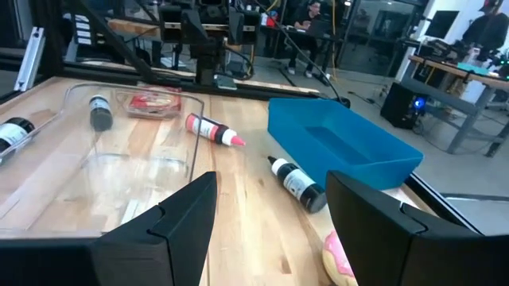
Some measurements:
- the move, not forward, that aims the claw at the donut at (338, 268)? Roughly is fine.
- Aligning the claw with the donut at (338, 268) in the end effector's frame takes 3 inches right and 6 inches down.
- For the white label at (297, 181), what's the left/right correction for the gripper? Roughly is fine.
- The off-center distance of the white label at (297, 181) from the gripper centerline is 2 inches right.
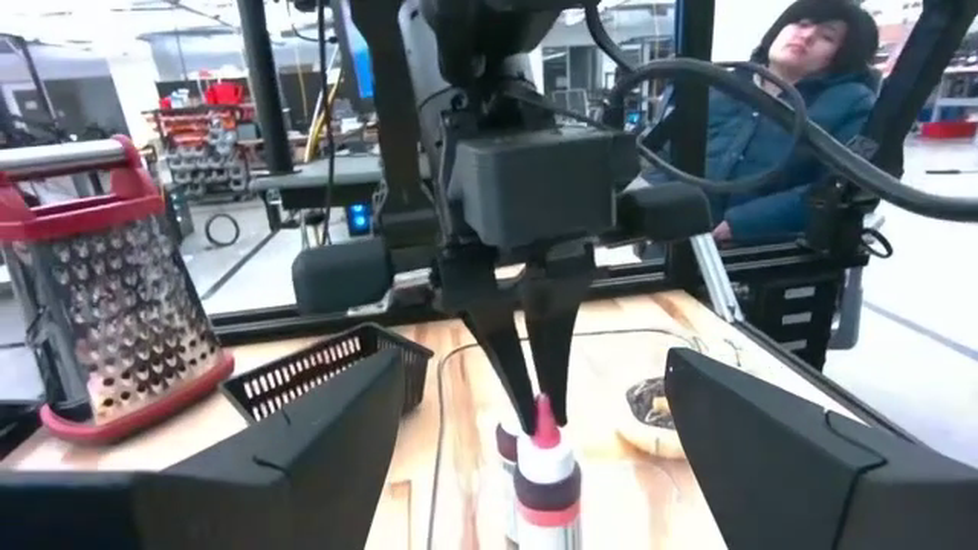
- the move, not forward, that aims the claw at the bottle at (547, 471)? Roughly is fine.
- Aligning the claw with the bottle at (547, 471) in the end effector's frame takes 1 inch right and 4 inches down.
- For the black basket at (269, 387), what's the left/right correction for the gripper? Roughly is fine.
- The off-center distance of the black basket at (269, 387) from the gripper centerline is 8 inches left.
